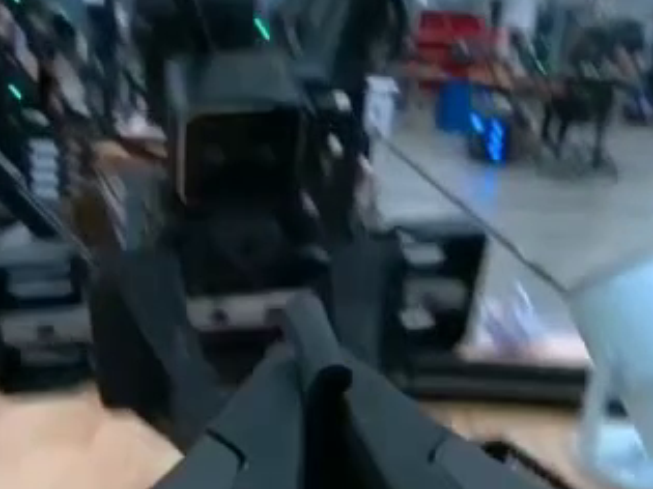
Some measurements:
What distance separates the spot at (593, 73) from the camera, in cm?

514.8 cm from the camera.

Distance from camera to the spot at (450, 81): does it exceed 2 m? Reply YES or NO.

YES.

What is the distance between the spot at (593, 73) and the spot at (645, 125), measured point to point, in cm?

About 54.0 cm, straight-line.

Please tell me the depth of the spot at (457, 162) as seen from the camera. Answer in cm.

520.8 cm or so.

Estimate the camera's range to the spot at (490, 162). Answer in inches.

214.1 in, roughly.

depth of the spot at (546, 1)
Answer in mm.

Estimated at 5053 mm.

